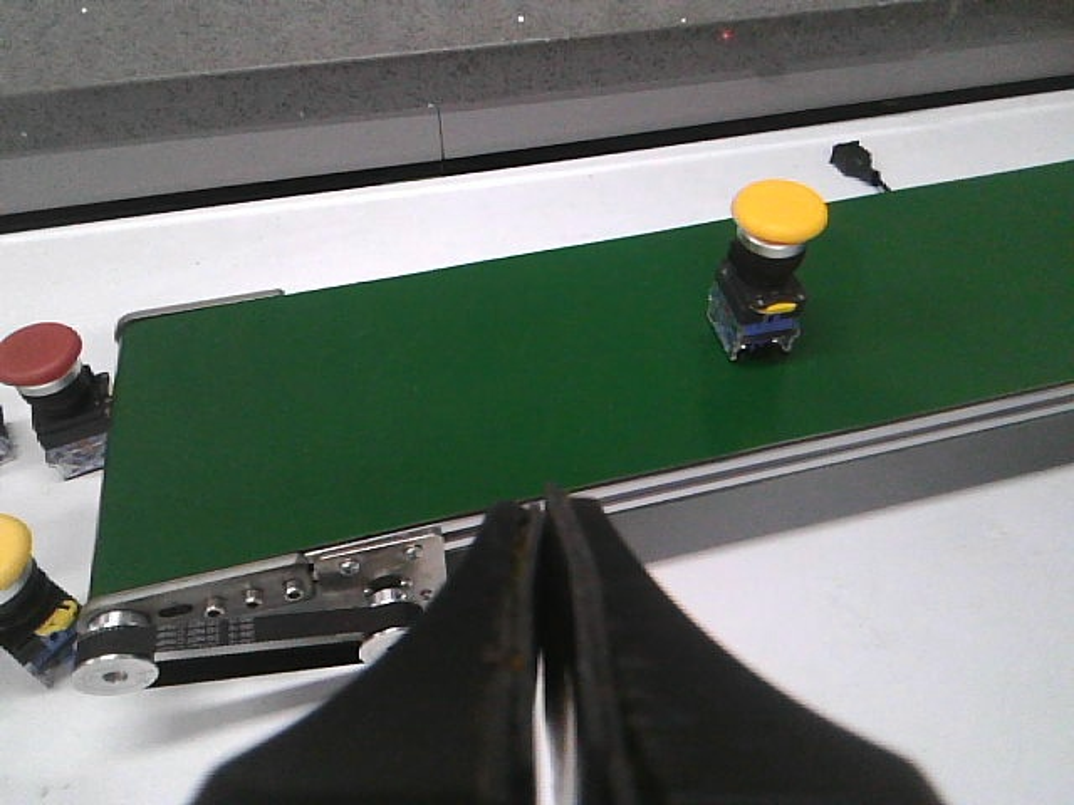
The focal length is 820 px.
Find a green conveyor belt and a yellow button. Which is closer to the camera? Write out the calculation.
Green conveyor belt: at (304, 420), depth ~ 35.6 cm
Yellow button: at (781, 210), depth ~ 32.0 cm
Depths: 32.0 < 35.6
Closer: yellow button
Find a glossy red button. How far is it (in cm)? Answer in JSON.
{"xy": [39, 353], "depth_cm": 37.6}
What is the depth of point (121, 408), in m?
0.36
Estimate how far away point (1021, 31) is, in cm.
61.7
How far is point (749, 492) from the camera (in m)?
0.36
